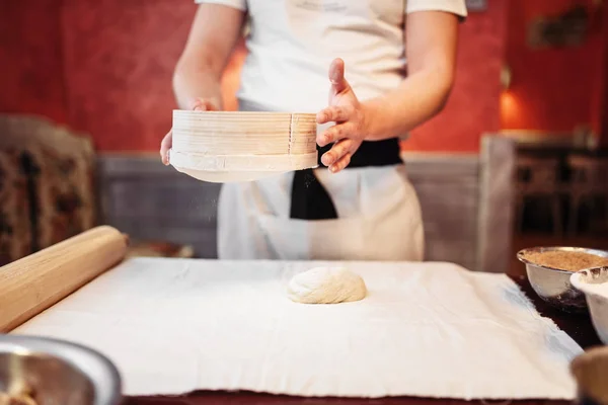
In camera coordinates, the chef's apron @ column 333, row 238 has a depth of 143.7 cm.
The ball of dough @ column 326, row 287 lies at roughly 115.5 cm from the camera.
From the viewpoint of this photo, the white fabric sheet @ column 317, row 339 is 104.6 cm away.
